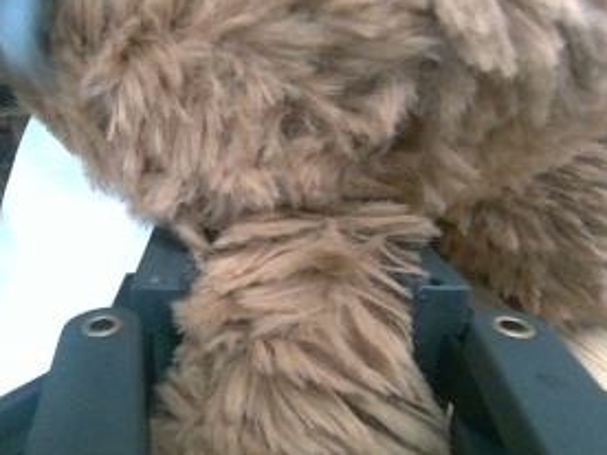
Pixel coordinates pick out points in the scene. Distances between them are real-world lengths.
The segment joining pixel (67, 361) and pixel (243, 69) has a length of 5.0 centimetres.
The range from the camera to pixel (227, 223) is 8.1 centimetres.
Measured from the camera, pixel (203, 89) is 7.4 centimetres away.
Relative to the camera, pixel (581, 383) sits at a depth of 6.5 centimetres.
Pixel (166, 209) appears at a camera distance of 8.0 centimetres.
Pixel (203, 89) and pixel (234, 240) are 2.5 centimetres apart.
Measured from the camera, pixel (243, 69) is 7.4 centimetres away.
